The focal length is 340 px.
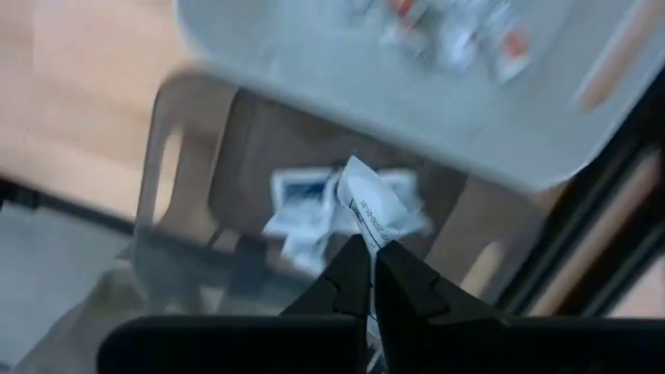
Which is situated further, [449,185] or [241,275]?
[241,275]

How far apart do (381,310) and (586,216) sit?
22.7 cm

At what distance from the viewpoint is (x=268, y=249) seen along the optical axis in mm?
272

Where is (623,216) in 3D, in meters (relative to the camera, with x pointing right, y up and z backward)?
(0.211, -0.020, -0.243)

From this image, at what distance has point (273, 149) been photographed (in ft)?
0.792

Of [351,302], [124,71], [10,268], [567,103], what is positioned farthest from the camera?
[10,268]

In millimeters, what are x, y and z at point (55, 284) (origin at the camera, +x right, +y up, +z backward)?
(-254, -86, -303)

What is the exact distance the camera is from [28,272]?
30.0 centimetres

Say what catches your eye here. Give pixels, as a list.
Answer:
- thin white packet (369, 208)

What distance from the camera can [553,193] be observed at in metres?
0.241

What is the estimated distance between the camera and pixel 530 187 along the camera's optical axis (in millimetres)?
158

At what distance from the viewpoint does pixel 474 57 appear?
205 mm

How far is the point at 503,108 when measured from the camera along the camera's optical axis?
8.65 inches

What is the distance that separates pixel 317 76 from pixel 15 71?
0.214m

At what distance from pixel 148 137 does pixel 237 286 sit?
139mm

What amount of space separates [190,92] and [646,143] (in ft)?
1.006

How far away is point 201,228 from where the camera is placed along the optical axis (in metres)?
0.269

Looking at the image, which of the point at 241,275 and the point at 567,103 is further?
the point at 241,275
